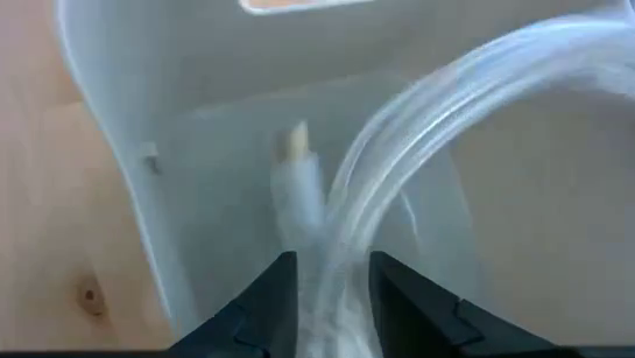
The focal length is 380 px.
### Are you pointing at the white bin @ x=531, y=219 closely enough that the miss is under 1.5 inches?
no

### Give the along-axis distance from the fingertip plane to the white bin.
2.1 inches

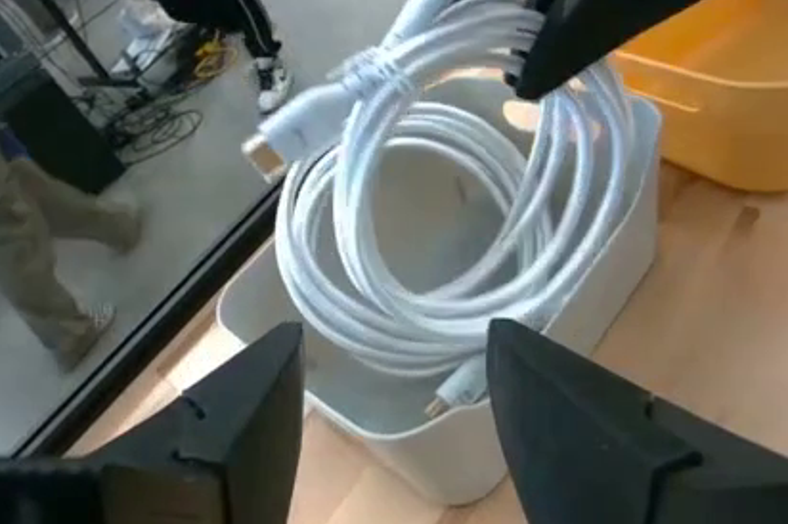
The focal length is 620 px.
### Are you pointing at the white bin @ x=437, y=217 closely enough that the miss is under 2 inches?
no

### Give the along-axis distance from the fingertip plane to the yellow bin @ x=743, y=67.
11.7 inches

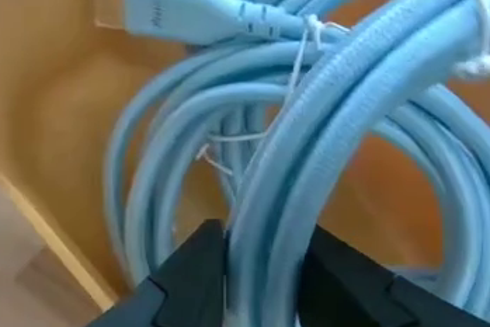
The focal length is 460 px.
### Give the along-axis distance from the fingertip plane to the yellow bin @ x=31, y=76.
2.2 inches

